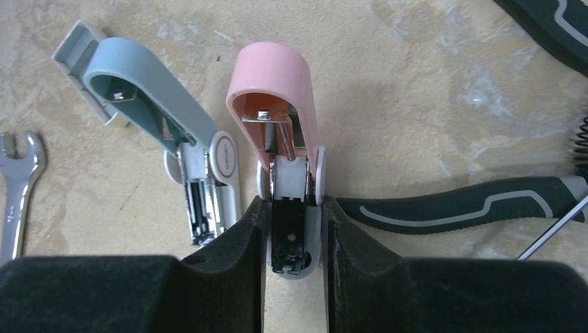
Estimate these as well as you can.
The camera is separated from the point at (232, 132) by 163 mm.
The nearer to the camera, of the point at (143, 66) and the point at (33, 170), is the point at (143, 66).
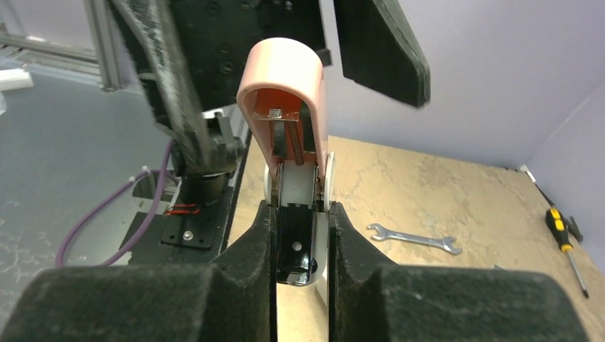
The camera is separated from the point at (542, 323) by 31 mm.
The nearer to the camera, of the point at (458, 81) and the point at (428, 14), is the point at (428, 14).
